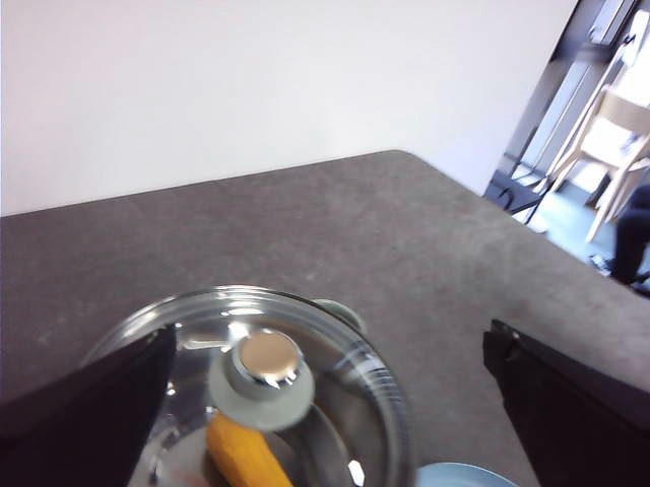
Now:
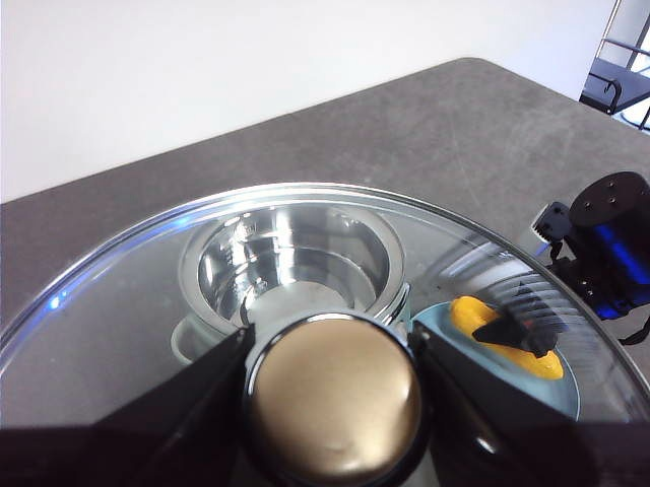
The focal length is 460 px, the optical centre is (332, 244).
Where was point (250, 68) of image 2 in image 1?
[176, 123]
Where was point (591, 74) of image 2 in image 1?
[487, 179]
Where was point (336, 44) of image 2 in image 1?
[279, 114]
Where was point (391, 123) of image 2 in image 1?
[331, 209]
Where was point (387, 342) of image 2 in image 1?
moved
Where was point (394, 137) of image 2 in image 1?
[336, 227]
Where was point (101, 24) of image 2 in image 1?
out of view
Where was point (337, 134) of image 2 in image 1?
[272, 214]
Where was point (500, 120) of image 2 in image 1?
[440, 222]
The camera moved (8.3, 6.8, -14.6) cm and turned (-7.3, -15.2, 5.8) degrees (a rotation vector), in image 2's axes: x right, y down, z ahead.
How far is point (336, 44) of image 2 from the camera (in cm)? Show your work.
Same point in image 1: (279, 114)
Lens distortion: small
With the camera's turn undone = (279, 114) rotated by (7.3, 15.2, -5.8) degrees = (385, 48)
Shift in x = 385 - 336 = 49 px
Pixels from centre = 385 - 332 = 53 px
Depth = (focal length * move right - pixels from centre * move ahead) / shift = (460 * 8.3 - 53 * (-14.6)) / 49 = (3818 - (-773.8)) / 49 = 4591.8 / 49 = 93.7 cm
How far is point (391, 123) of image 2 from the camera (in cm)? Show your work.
Same point in image 1: (331, 209)
Lens distortion: small
With the camera's turn undone = (331, 209) rotated by (7.3, 15.2, -5.8) degrees = (450, 140)
Shift in x = 450 - 391 = 59 px
Pixels from centre = 450 - 332 = 118 px
Depth = (focal length * move right - pixels from centre * move ahead) / shift = (460 * 8.3 - 118 * (-14.6)) / 59 = (3818 - (-1722.8)) / 59 = 5540.8 / 59 = 93.9 cm
